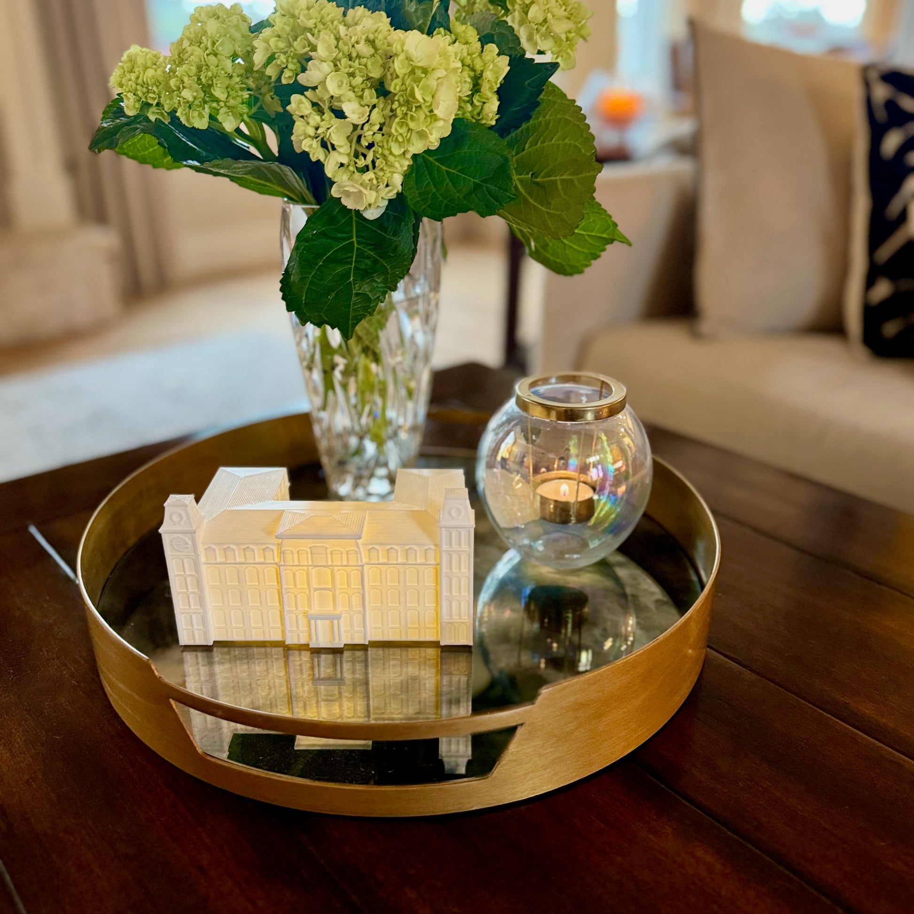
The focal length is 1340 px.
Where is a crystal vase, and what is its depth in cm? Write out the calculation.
Pixel: (370, 375)
Edge pixels: (359, 499), (425, 220)
Apparent size = sqrt((425 - 359)^2 + (499 - 220)^2) = 287 px
True size ≈ 20.8 cm
Depth = focal length * true size / apparent size = 1340 * 20.8 / 287 = 97.1 cm
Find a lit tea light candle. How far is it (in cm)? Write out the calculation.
Pixel: (564, 498)
Edge pixels: (537, 484), (592, 513)
Apparent size = sqrt((592 - 537)^2 + (513 - 484)^2) = 62 px
True size ≈ 4.1 cm
Depth = focal length * true size / apparent size = 1340 * 4.1 / 62 = 88.6 cm
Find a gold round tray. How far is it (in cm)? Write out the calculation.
Pixel: (543, 725)
Edge pixels: (86, 606), (680, 702)
Apparent size = sqrt((680 - 86)^2 + (702 - 606)^2) = 602 px
True size ≈ 33.7 cm
Depth = focal length * true size / apparent size = 1340 * 33.7 / 602 = 75.0 cm
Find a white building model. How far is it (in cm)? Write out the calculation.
Pixel: (321, 563)
Edge pixels: (167, 560), (472, 563)
Apparent size = sqrt((472 - 167)^2 + (563 - 560)^2) = 305 px
True size ≈ 18.4 cm
Depth = focal length * true size / apparent size = 1340 * 18.4 / 305 = 80.8 cm
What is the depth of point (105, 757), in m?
0.764
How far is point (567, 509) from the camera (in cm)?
87.4
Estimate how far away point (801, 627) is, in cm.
86.9
